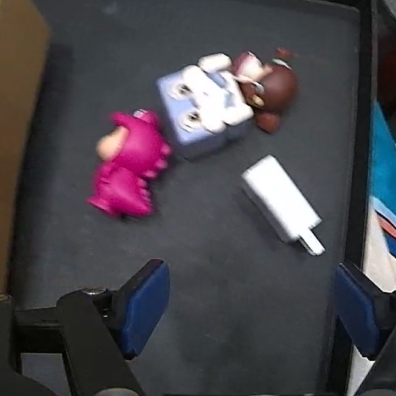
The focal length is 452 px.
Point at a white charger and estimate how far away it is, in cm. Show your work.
Position in the image: (280, 205)
Endpoints: (253, 165), (320, 254)
Apparent span = sqrt((320 - 253)**2 + (254 - 165)**2) = 111 px
Actual span ~ 6.7 cm
Depth = focal length * actual span / apparent span = 452 * 6.7 / 111 = 27.3 cm
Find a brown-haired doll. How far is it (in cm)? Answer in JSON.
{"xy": [268, 90], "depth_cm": 28.3}
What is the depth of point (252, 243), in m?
0.29
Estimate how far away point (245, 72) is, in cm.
28.5
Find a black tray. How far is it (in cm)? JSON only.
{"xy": [214, 247], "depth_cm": 28.4}
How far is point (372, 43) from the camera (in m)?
0.30
